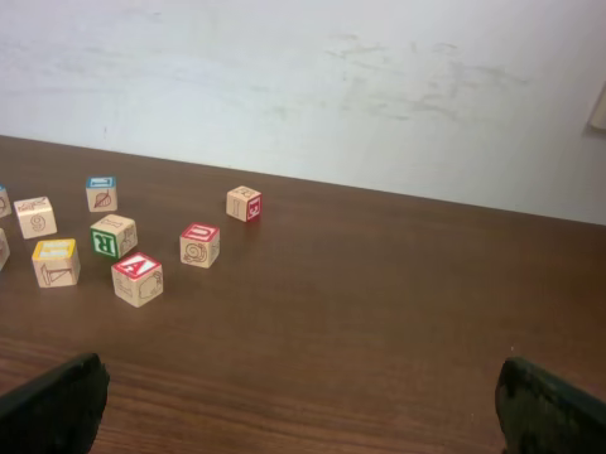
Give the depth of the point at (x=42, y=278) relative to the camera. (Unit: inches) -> ~13.7 in
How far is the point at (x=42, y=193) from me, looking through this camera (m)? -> ~0.497 m
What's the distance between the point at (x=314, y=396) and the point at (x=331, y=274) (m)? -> ~0.153 m
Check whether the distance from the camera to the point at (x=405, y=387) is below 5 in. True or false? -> False
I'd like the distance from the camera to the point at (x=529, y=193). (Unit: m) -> ~0.615 m
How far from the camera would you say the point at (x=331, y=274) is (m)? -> ~0.425 m
